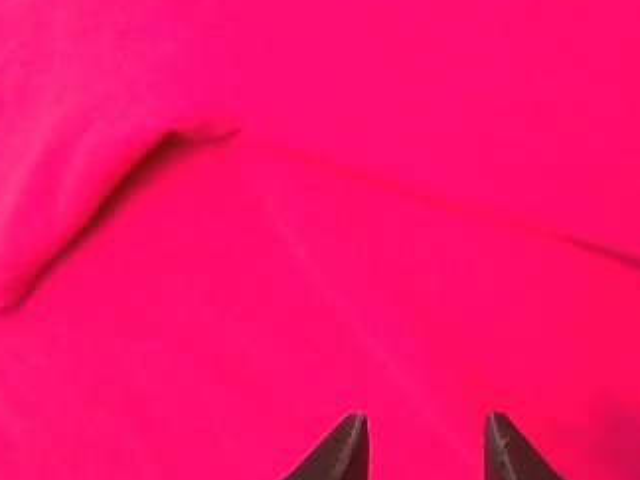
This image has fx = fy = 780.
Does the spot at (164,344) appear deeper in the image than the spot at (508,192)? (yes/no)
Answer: yes
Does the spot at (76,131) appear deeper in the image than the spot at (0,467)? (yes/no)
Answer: no
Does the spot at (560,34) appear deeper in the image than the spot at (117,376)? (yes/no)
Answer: no
